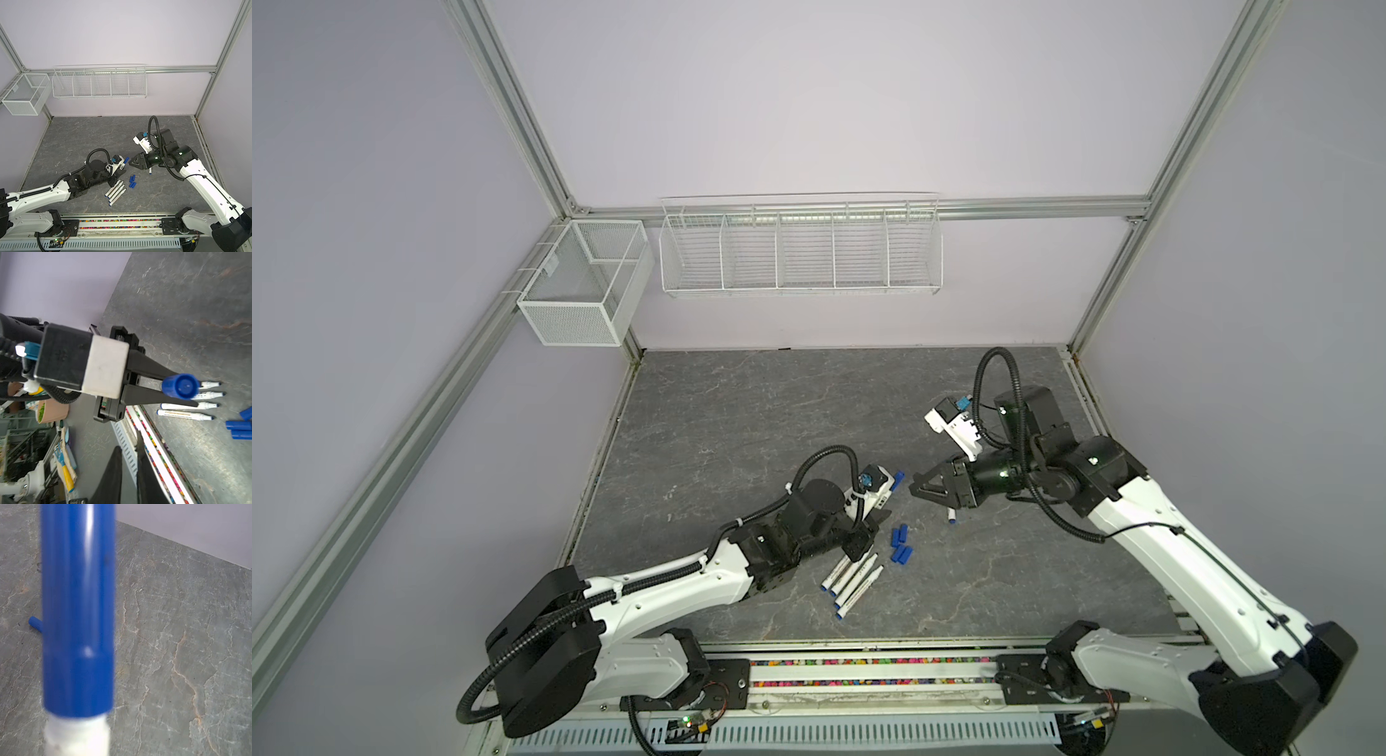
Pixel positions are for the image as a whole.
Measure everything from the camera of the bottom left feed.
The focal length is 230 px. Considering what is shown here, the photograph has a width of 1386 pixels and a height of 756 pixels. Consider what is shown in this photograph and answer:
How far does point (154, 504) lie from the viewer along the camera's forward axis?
592mm

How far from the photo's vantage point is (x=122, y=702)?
282 millimetres

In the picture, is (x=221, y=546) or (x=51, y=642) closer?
(x=51, y=642)

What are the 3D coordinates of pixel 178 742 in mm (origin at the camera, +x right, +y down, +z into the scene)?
(56, 120, 269)

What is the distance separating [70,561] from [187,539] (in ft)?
2.030

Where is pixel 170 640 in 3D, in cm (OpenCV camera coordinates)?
(6.1, 1.6, 36.6)

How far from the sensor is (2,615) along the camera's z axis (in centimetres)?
32.4

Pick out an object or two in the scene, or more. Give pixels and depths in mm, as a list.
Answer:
- blue cap [77, 597]: 36 mm

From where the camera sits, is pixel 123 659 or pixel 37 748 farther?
pixel 123 659

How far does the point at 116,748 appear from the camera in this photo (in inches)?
9.66

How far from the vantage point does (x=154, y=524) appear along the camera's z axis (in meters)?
0.618

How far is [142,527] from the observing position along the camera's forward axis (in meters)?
0.627

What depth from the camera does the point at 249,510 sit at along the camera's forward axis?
553mm

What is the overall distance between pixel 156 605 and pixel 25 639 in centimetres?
22.2

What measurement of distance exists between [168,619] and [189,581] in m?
0.112

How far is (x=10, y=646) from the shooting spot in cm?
29.2

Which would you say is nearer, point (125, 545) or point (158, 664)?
point (158, 664)

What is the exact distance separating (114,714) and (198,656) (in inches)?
6.01
